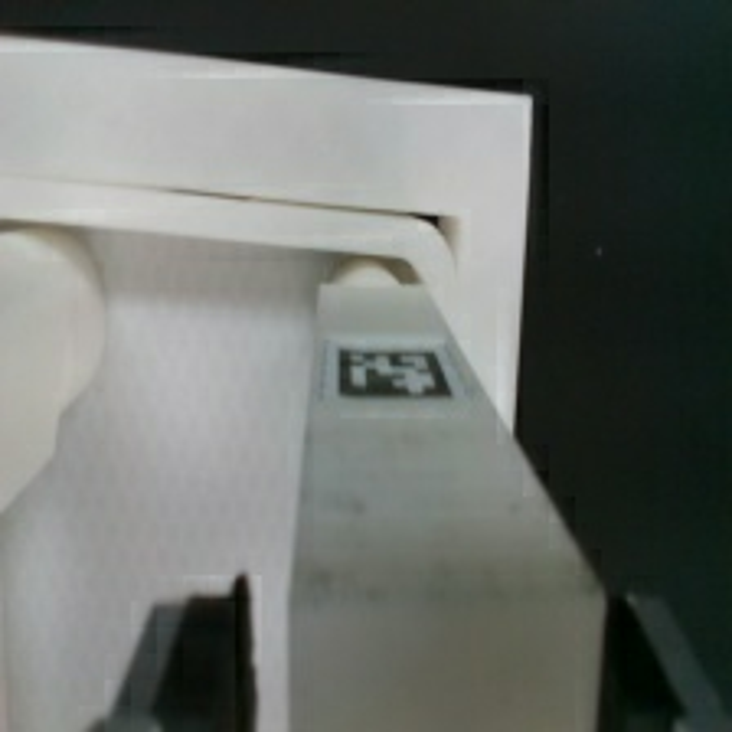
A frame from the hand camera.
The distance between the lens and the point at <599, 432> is 7.7 inches.
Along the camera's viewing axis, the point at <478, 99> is 6.0 inches out.
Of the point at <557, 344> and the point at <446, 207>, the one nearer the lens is the point at <446, 207>.
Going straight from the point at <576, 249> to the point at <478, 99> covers 2.3 inches.
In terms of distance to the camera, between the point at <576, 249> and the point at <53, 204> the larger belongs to the point at <576, 249>.
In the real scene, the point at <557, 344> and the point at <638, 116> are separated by 2.1 inches, point to point.
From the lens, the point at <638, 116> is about 7.2 inches away.
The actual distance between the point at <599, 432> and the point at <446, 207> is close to 3.4 inches.
